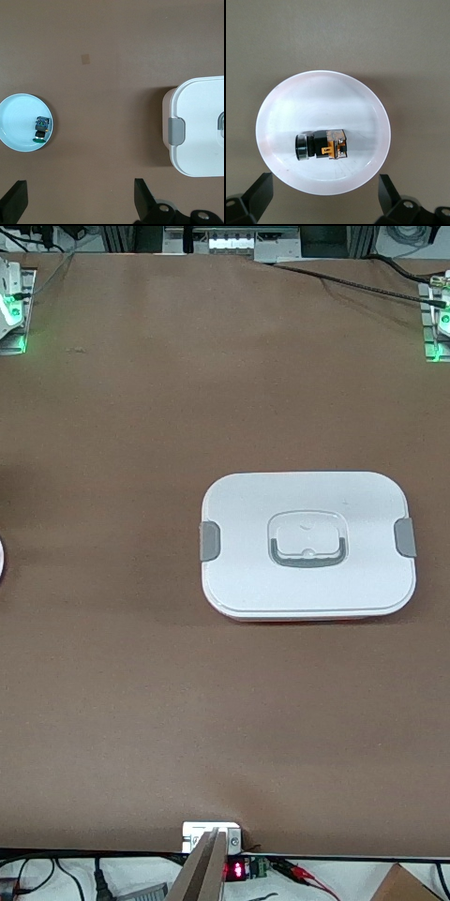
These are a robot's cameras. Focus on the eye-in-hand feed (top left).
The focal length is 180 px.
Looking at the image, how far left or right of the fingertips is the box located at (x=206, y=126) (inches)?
10.7 in right.

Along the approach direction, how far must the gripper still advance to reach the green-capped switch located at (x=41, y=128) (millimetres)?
Around 385 mm.

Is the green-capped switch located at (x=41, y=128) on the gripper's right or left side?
Left.

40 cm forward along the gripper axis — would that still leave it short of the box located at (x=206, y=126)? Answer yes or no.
No.

